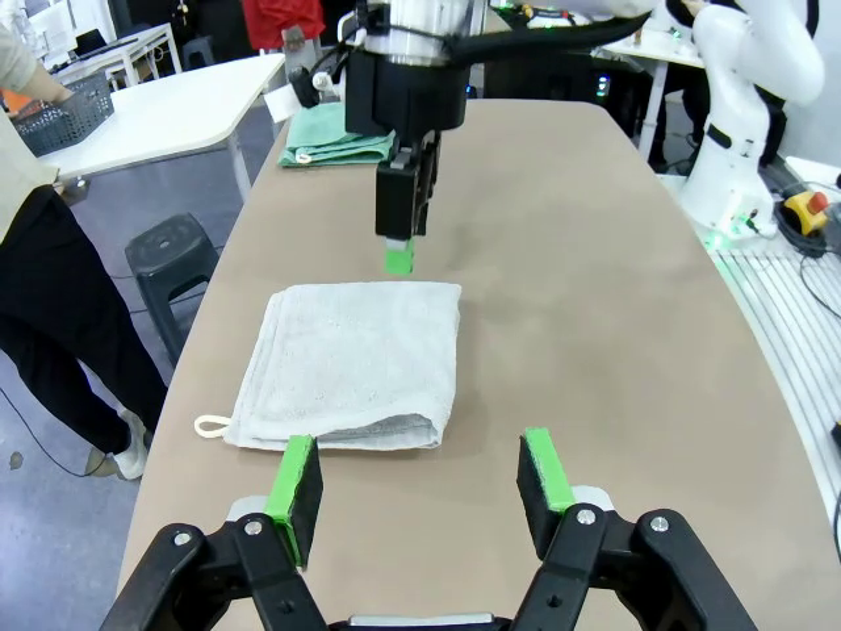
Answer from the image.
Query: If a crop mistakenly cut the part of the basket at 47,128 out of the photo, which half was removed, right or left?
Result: Left.
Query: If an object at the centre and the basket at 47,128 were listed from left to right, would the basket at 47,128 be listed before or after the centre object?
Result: Before.
